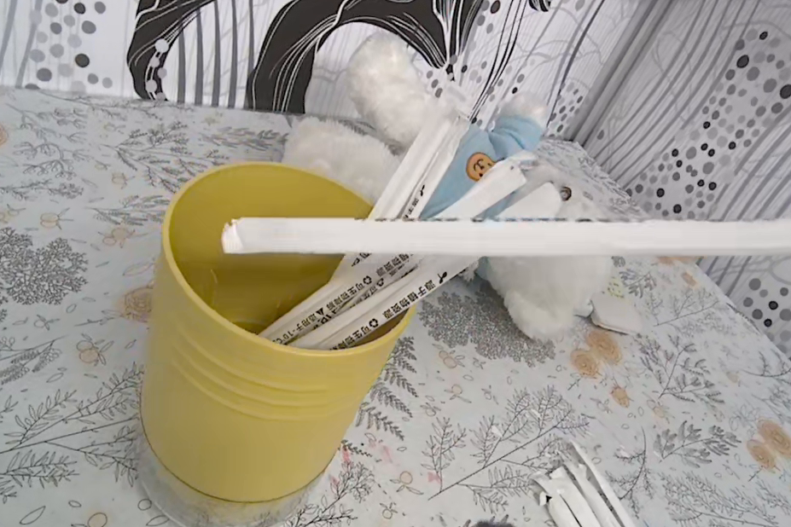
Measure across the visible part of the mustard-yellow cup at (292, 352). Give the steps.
Physical size ≈ 9.9 cm
Edge pixels: (150, 338), (384, 362)
Size in the image = √((384 - 150)² + (362 - 338)²) = 235 px
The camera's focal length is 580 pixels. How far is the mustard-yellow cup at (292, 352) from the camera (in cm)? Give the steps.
Distance from the camera = focal length · physical size / size in the image = 580 · 9.9 / 235 = 24.4 cm
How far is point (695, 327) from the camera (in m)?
0.637
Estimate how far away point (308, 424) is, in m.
0.247
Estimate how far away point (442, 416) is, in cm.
42.0
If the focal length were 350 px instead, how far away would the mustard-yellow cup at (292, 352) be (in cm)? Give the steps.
Distance from the camera = focal length · physical size / size in the image = 350 · 9.9 / 235 = 14.7 cm
